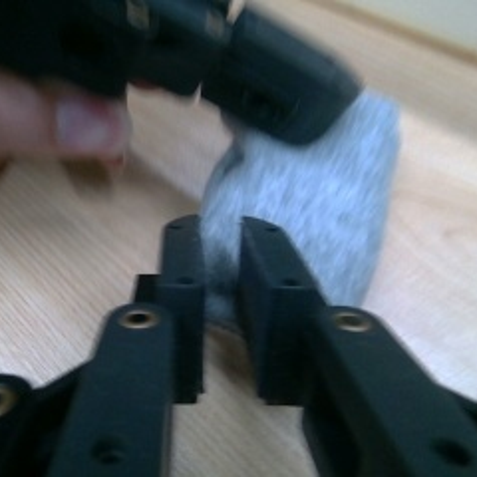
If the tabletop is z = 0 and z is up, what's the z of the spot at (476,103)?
~0 mm
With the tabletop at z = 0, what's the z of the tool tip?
~19 mm
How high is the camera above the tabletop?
~118 mm
